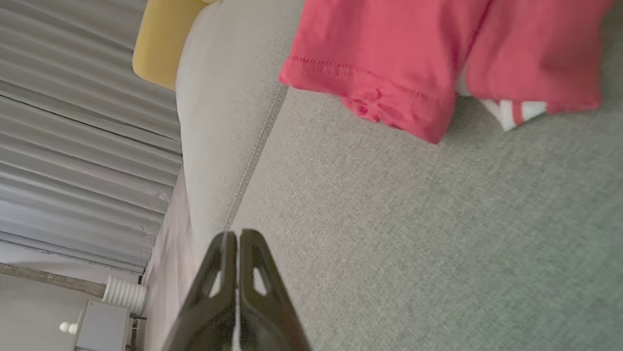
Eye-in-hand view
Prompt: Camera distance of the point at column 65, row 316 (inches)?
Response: 117.0 in

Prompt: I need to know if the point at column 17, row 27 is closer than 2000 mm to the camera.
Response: no

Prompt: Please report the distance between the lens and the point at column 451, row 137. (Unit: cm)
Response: 18.8 cm

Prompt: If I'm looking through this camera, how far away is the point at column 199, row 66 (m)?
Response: 1.380 m

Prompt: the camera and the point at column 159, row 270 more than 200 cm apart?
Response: yes

